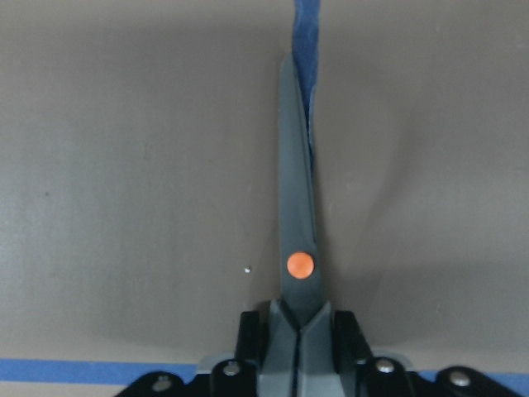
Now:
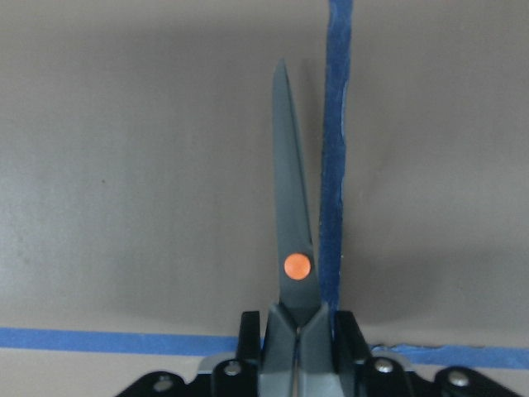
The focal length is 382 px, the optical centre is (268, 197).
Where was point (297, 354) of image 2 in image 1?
moved
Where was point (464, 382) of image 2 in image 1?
on the gripper
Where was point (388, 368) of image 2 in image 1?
on the gripper
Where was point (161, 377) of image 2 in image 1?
on the gripper
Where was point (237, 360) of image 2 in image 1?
on the gripper
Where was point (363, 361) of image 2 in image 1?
on the gripper
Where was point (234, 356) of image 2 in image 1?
on the gripper
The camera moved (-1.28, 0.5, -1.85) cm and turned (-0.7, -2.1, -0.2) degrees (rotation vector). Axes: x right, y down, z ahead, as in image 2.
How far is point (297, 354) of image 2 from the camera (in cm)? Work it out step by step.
In image 1: it moved, so can't triangulate
Estimated depth ~ 14.0 cm
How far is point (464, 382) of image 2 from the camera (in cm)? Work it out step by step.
In image 1: it moves with the camera, so can't triangulate
Estimated depth ~ 10.2 cm
